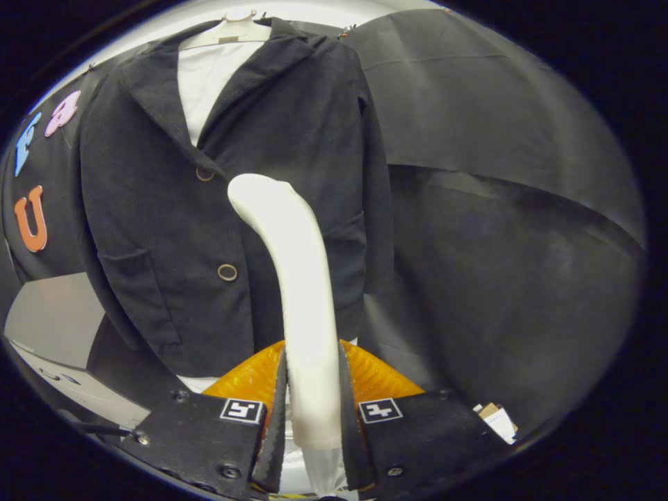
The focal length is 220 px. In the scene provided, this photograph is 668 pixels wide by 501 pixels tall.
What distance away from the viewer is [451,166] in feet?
1.335

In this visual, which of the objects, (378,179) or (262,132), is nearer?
(262,132)

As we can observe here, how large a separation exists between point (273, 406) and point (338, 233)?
0.730 ft

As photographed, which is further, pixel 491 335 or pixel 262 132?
pixel 491 335

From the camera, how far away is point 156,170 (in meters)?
0.152

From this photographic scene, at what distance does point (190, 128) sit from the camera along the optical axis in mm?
155

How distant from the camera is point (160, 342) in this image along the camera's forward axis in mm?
204

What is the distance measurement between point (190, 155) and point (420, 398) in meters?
0.249

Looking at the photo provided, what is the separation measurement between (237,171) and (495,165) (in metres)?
0.445

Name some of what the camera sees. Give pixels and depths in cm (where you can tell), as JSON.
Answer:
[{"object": "steamer", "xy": [300, 292], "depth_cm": 12.2}, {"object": "jacket black cloth", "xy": [321, 167], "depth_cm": 24.1}, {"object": "small black-and-white square marker", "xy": [242, 409], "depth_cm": 5.6}, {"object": "grey box", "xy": [54, 320]}, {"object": "pale hanger", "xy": [227, 31]}, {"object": "white shirt", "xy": [207, 83]}]

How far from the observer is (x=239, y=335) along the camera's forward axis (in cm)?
24.9

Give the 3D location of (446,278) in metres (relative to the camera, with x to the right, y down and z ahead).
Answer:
(0.287, 0.080, 0.515)

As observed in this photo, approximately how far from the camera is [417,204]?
52.9 centimetres

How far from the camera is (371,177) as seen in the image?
29.5 centimetres

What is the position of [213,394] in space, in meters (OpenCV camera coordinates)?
(-0.051, 0.073, 0.067)

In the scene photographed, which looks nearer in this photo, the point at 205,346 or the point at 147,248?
the point at 147,248

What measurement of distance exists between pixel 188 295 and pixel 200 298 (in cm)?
1.5

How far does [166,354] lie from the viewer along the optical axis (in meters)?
0.213
